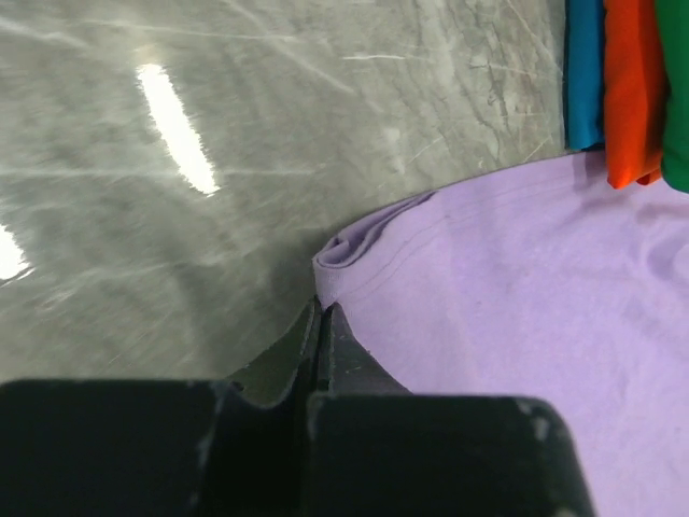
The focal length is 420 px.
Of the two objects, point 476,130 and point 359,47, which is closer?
point 359,47

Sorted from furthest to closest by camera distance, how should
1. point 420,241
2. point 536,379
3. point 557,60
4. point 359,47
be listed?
point 536,379 → point 557,60 → point 420,241 → point 359,47

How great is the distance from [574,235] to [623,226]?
4.8 cm

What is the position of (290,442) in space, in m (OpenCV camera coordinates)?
(-0.006, 0.022, 0.051)

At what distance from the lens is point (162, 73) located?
153mm

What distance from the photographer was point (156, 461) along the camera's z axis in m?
0.030

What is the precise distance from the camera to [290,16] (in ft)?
0.557

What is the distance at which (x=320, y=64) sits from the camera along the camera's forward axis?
0.585 feet

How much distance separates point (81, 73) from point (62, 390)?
14.8cm

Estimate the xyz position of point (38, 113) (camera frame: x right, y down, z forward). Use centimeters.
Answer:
(-10.2, -5.0, 14.0)

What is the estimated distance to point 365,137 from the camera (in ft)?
0.634

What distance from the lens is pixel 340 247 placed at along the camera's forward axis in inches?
7.22

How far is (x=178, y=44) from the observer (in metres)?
0.154

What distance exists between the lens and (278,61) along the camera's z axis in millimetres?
171

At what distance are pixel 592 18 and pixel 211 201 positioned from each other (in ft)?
0.715

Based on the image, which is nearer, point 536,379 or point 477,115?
point 477,115

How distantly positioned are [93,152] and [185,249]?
0.154ft
